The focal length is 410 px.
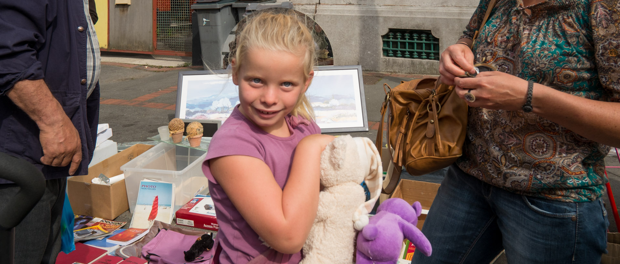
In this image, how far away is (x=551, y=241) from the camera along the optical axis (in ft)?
4.34

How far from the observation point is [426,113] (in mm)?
1559

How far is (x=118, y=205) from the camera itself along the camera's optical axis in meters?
3.24

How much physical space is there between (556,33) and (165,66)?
960 cm

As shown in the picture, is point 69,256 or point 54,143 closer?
point 54,143

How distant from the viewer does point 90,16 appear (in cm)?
209

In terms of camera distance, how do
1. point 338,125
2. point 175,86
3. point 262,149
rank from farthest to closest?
point 175,86
point 338,125
point 262,149

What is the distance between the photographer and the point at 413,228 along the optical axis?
1.07 m

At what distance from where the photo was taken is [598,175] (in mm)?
1285

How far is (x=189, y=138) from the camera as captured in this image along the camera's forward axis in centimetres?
348

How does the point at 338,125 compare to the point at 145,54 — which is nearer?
the point at 338,125

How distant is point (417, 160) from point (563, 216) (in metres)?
0.49

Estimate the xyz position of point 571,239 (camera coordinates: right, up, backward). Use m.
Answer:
(0.82, -0.34, -1.29)

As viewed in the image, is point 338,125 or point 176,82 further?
point 176,82

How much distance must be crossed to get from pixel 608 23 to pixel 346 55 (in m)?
7.77

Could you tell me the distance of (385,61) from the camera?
28.0 feet

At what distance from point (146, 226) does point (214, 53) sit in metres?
5.74

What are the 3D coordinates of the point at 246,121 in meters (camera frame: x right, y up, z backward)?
(-0.18, 0.03, -1.14)

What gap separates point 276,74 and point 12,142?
3.78 ft

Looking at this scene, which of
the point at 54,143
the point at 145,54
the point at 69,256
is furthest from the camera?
the point at 145,54

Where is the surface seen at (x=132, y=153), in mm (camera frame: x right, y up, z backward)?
(-1577, -189, -3654)

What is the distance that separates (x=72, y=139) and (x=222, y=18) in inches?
263

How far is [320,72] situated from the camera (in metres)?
4.00
